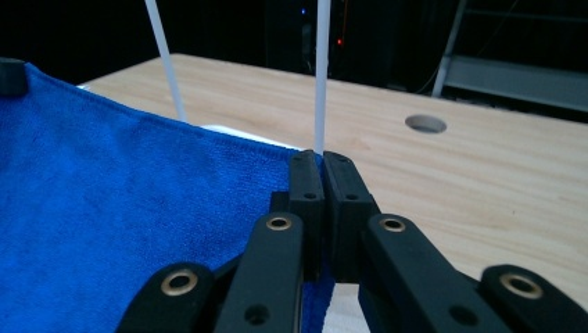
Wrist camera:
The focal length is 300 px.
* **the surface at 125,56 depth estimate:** 1215 mm
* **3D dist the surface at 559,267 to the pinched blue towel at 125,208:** 290 mm
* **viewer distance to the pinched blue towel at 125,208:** 177 mm
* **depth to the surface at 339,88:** 481 mm
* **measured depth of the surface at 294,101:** 440 mm
